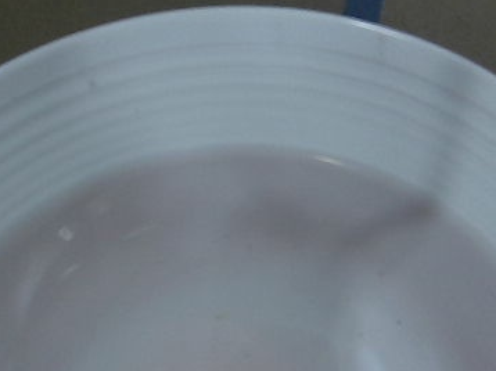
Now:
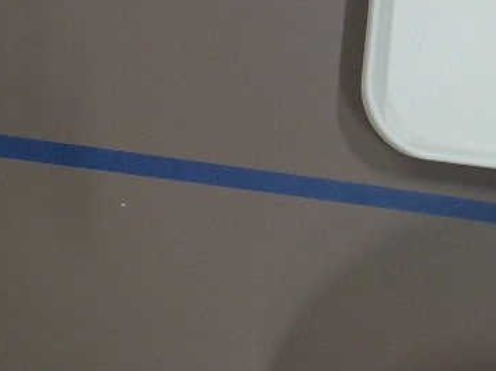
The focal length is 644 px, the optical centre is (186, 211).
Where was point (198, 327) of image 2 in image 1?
out of view
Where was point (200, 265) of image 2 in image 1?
out of view
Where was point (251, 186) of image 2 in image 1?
out of view
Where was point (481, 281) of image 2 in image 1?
out of view
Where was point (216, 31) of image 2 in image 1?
out of view
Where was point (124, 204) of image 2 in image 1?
out of view
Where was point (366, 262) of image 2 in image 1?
out of view
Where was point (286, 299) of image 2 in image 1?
out of view
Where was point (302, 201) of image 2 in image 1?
out of view
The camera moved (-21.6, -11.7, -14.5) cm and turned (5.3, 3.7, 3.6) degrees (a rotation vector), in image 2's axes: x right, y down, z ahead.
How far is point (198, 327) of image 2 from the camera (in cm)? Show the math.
Same point in image 1: out of view, so can't triangulate
Depth by eye ≈ 29.0 cm
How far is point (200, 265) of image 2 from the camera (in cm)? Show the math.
Same point in image 1: out of view, so can't triangulate
Depth by eye ≈ 29.2 cm
